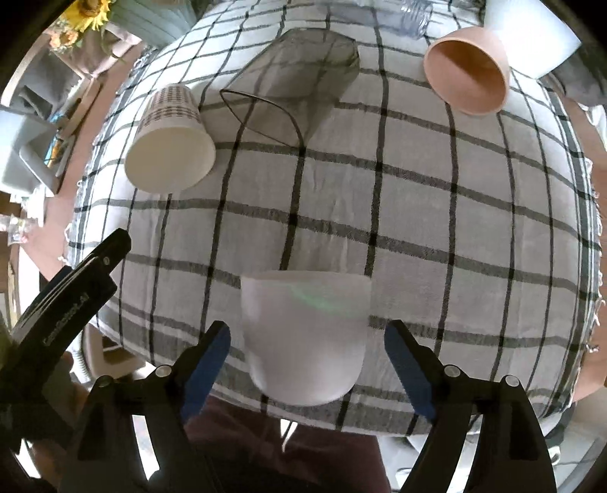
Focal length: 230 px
distance from camera to the spot at pixel (x=324, y=107) (centimetres)? 16.1cm
More than 21cm between the camera and the spot at pixel (x=446, y=207)? Write 1 for yes and 0 for no. 0
What margin of depth does the spot at pixel (x=121, y=226) have over the spot at pixel (x=301, y=265) (centimetres)? 3.6cm
How far off is the spot at pixel (x=264, y=228) from the spot at pixel (x=154, y=245) (centimetres)? 11.2cm
i need the depth for the spot at pixel (x=264, y=228)
Measure in centimetres. 16.4cm
What's the depth of the spot at pixel (x=146, y=157) in this frame (centimetres)? 12.7cm
